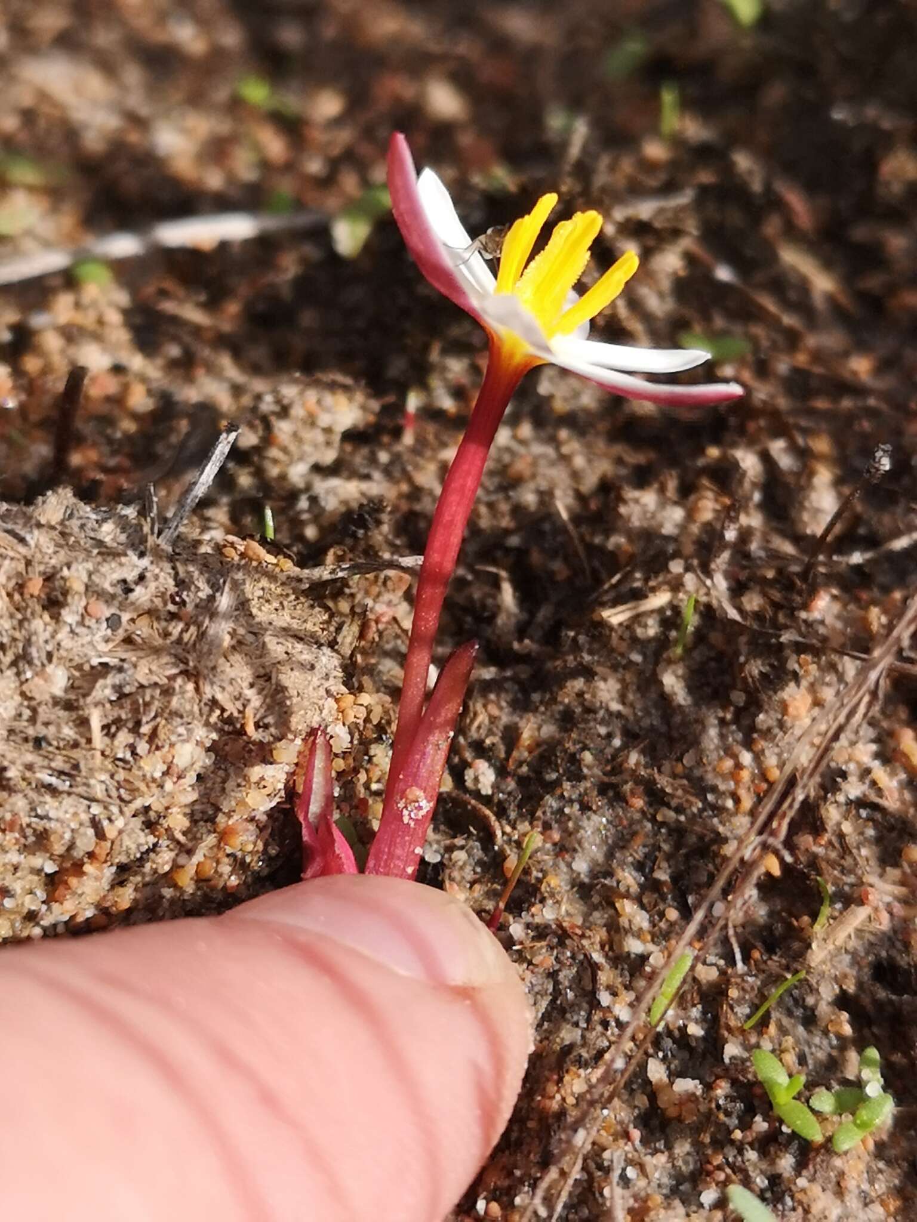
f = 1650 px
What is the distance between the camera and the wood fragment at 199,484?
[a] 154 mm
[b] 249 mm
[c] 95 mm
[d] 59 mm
[c]
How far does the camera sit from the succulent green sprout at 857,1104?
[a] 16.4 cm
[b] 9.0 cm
[b]
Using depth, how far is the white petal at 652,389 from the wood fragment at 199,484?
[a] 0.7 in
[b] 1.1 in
[b]
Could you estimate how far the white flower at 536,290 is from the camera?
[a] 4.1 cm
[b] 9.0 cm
[b]
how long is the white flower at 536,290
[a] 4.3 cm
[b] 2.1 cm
[b]
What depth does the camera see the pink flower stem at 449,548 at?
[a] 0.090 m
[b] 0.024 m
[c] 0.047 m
[a]
